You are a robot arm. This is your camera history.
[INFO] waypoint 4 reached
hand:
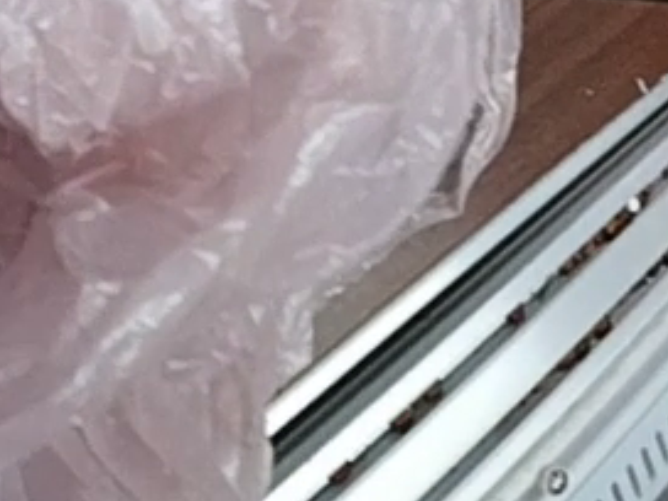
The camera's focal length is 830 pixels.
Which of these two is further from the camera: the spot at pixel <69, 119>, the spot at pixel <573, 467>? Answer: The spot at pixel <573, 467>
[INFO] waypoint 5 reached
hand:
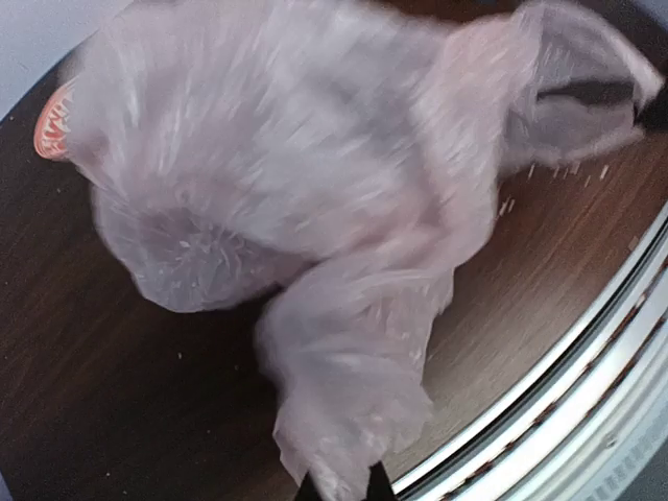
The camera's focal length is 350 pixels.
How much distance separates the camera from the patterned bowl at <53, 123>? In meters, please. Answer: ~0.270 meters
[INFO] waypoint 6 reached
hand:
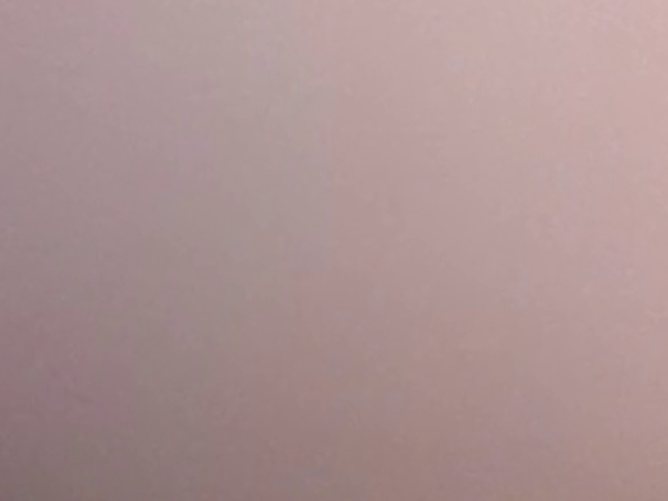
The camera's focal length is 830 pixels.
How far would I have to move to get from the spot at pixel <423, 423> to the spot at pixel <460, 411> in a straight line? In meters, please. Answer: ~0.035 meters
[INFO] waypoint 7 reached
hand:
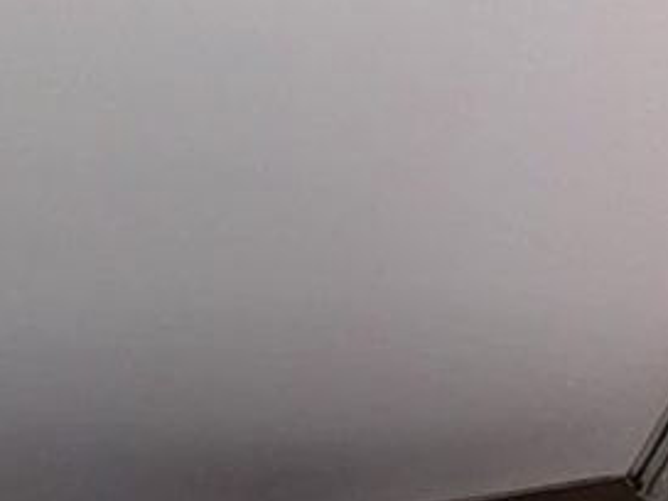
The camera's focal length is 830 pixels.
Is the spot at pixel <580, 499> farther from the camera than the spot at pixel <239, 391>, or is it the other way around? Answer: The spot at pixel <580, 499>
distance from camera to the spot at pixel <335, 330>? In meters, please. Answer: ~0.653 meters
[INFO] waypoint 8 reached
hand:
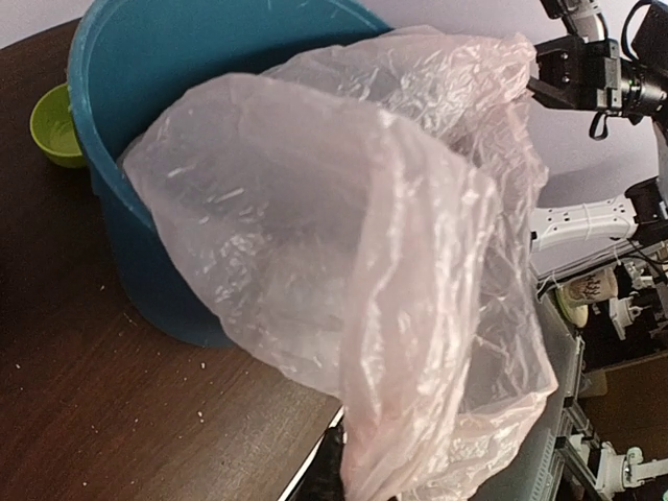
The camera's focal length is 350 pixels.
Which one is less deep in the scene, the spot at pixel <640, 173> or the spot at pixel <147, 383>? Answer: The spot at pixel <147, 383>
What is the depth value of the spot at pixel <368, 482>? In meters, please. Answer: ~0.063 meters
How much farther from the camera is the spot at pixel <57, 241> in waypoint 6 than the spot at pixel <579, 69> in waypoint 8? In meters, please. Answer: 0.399 meters
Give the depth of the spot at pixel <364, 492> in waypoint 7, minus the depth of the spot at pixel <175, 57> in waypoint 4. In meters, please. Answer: 0.655 meters
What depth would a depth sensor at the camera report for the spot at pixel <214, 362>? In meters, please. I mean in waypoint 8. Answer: ~0.339 meters
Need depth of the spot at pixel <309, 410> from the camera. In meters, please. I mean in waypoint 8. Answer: ~0.376 meters
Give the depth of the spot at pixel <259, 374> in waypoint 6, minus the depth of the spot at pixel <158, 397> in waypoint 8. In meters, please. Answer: 0.390 meters
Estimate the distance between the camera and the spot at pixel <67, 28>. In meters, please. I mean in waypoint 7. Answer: ~0.461 meters
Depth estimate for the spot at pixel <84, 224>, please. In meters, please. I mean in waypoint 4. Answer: ~0.100 meters
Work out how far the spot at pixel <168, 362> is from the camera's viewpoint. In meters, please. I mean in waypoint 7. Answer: ~0.602 meters
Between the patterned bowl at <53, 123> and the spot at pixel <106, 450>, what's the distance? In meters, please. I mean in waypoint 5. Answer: ~0.333 meters
